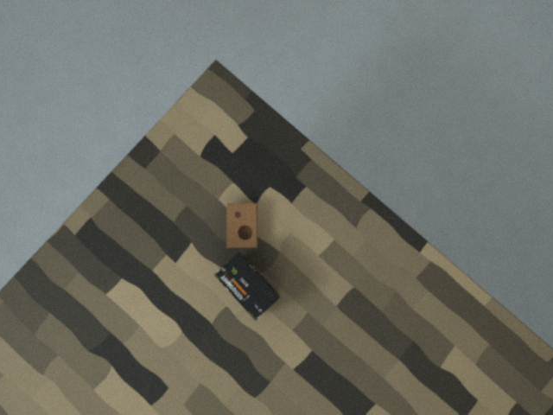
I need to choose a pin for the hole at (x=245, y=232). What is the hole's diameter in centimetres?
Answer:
about 2.2 centimeters
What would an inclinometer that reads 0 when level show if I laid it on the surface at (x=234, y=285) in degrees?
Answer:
about 0 deg
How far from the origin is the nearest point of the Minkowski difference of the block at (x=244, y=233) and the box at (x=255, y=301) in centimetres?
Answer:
about 0.8 centimeters
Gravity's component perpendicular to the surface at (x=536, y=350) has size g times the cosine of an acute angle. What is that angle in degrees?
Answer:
about 0 deg
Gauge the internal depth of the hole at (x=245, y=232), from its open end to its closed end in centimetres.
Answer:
about 1.7 centimeters
